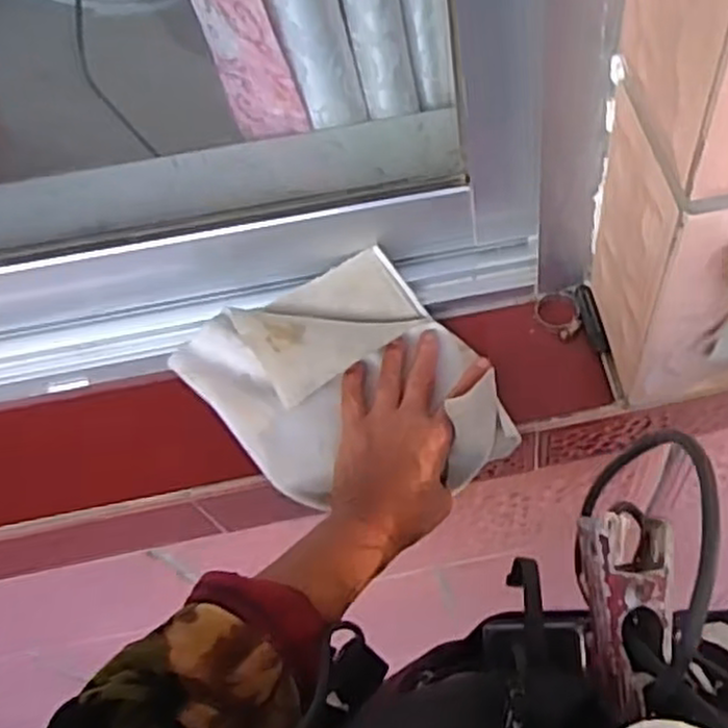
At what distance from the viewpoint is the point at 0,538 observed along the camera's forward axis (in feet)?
1.91

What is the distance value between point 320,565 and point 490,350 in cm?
20.0

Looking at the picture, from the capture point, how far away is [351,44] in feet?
2.06

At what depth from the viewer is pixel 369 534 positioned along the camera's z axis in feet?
1.59

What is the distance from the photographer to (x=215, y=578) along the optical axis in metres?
0.43

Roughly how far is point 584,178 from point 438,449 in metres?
0.20

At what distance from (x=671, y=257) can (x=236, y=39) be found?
16.31 inches

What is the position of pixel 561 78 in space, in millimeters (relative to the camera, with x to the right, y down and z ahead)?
(111, -159, 408)

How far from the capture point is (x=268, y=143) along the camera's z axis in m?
0.68

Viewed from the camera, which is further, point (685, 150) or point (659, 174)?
point (659, 174)

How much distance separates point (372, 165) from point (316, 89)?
7.9 cm

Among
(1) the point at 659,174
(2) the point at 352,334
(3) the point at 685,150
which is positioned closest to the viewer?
(3) the point at 685,150

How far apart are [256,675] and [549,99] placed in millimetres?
339

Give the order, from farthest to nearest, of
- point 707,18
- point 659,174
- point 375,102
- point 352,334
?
1. point 375,102
2. point 352,334
3. point 659,174
4. point 707,18

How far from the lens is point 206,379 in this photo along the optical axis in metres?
0.57

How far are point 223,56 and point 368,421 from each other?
1.114 ft

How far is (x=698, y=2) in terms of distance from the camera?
274 mm

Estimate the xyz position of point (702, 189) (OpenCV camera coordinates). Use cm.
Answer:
(15.2, -7.9, 32.2)

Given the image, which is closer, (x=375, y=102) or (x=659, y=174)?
(x=659, y=174)

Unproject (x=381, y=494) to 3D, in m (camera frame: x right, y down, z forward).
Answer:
(0.015, 0.081, 0.496)

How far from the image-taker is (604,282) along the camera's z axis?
20.04 inches

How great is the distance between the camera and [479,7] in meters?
0.40
